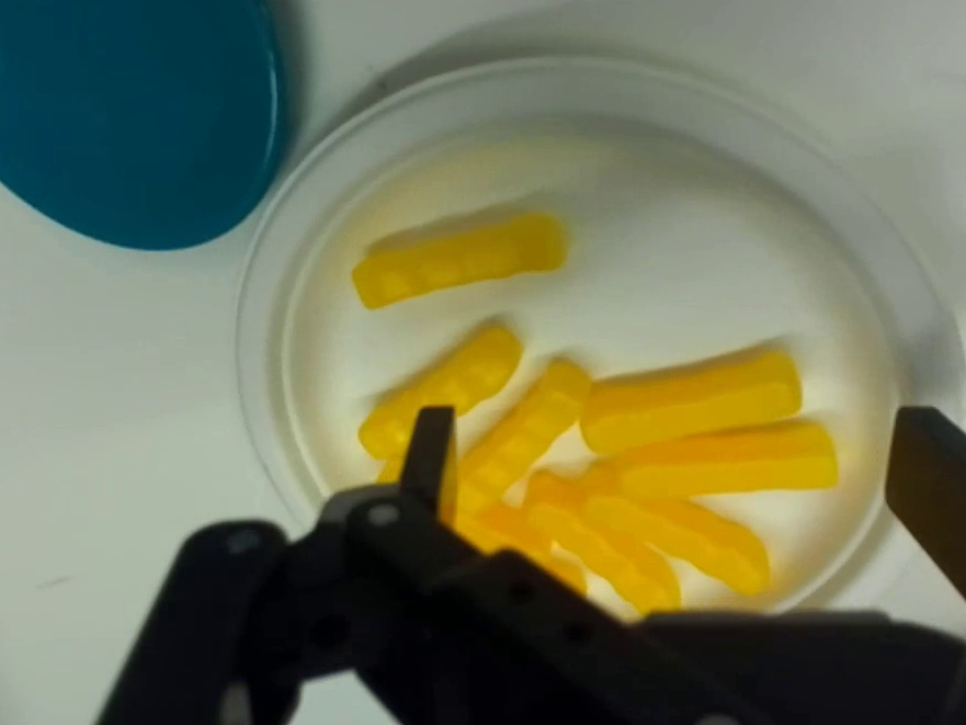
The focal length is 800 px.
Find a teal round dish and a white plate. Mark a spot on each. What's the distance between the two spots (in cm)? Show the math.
Teal round dish: at (93, 46), depth ≈ 18.9 cm
White plate: at (736, 255), depth ≈ 18.3 cm
Offset across the image ≈ 15.7 cm
Depth offset = 18.9 − 18.3 = 0.6 cm
Straight-line distance = √(offset across the image² + depth offset²) = √(15.7² + 0.6²) = 15.7 cm
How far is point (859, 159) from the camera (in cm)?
16.8
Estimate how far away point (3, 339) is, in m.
0.247
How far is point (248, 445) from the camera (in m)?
0.247
